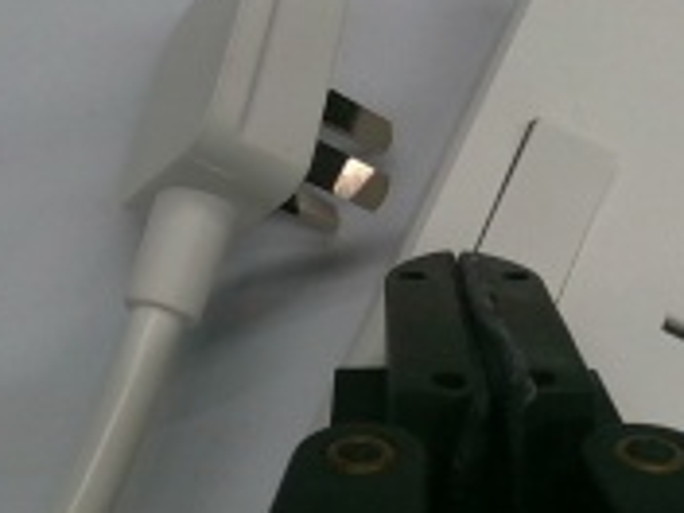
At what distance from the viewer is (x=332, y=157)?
0.128 meters

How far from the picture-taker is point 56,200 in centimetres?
14.2

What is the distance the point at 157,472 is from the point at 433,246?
0.181 feet

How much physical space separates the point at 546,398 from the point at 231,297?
0.075 metres

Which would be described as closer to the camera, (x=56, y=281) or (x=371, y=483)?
(x=371, y=483)

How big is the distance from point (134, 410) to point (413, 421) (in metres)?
0.047

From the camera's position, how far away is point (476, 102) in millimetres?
133

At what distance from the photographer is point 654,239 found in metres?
0.123

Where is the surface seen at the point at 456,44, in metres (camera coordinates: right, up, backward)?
(0.022, 0.039, -0.159)

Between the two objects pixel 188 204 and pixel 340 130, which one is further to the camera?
pixel 340 130

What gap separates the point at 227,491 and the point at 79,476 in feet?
0.097

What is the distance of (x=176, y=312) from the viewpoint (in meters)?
0.114

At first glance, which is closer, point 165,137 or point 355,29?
point 165,137

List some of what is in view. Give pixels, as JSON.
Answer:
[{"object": "cable", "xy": [126, 386]}]

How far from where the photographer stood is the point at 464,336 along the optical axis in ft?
0.285

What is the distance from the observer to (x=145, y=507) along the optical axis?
0.129 m

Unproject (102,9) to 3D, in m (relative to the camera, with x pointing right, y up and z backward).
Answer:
(-0.041, 0.043, -0.154)

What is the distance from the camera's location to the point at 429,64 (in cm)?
15.7
